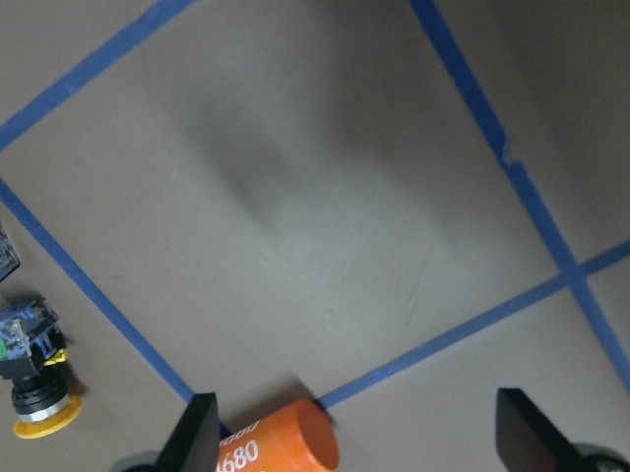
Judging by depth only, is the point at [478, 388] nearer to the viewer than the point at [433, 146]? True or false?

false

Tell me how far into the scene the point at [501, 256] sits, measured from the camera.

about 26 centimetres

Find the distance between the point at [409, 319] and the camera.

about 27 centimetres

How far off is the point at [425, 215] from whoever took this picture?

about 25 centimetres

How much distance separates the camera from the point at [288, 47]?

about 23 centimetres

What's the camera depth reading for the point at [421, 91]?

about 23 centimetres

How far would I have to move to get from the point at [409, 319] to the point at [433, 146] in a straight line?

about 10 centimetres

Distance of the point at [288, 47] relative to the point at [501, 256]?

about 16 centimetres

